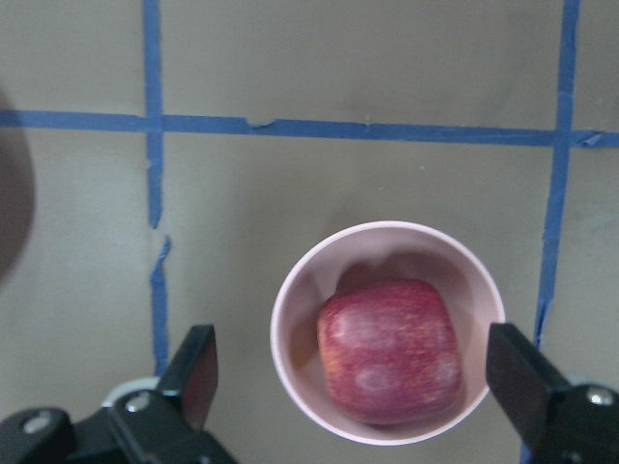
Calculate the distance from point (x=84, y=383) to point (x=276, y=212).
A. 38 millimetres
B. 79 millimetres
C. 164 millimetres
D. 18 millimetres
C

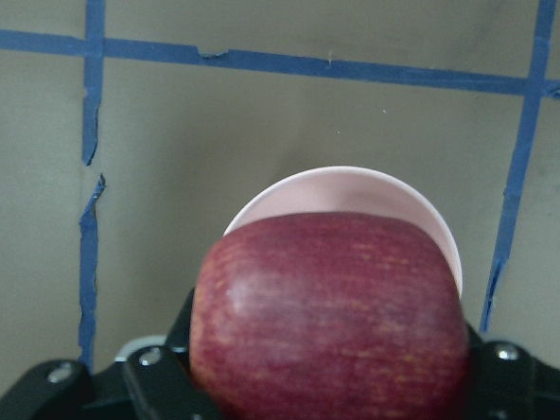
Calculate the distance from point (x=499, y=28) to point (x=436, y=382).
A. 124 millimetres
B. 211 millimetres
B

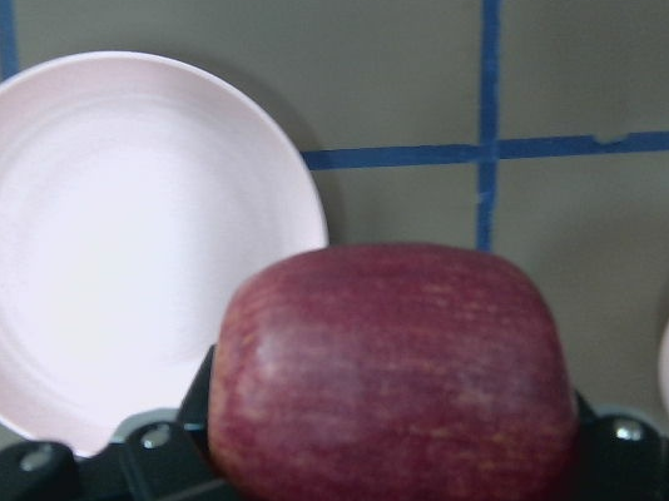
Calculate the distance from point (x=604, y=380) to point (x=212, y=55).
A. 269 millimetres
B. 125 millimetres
A

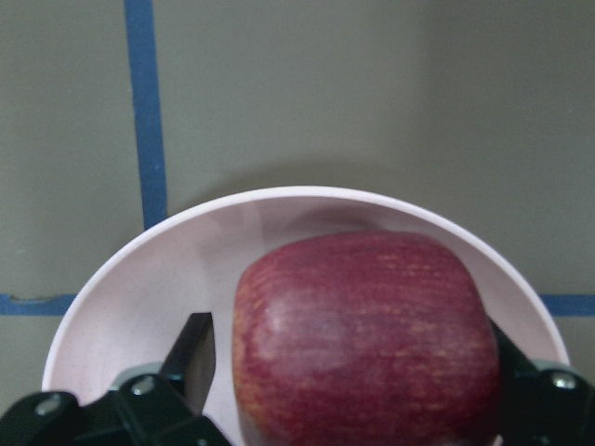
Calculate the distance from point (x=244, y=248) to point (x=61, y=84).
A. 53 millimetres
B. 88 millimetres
B

